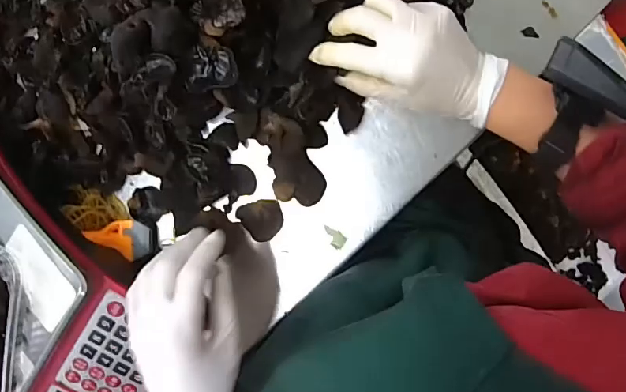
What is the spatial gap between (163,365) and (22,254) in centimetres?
15.9

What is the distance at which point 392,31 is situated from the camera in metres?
0.325

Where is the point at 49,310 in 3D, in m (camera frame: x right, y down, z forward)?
(-0.211, 0.090, 0.339)

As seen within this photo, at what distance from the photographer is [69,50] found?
16.49 inches

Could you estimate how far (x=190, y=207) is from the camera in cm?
42.0

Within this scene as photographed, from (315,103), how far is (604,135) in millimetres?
227

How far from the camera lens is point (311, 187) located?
412 mm

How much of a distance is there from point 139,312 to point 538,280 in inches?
10.51

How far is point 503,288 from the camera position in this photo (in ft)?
0.897

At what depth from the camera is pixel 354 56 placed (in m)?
0.340

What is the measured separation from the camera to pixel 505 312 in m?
0.221

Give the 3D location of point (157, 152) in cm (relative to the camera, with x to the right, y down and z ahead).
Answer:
(-13.2, -3.7, 39.8)

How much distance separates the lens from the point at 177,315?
29.5 cm

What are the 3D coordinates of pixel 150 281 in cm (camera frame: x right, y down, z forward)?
(-11.1, 5.7, 31.4)

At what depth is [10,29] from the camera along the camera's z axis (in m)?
0.440
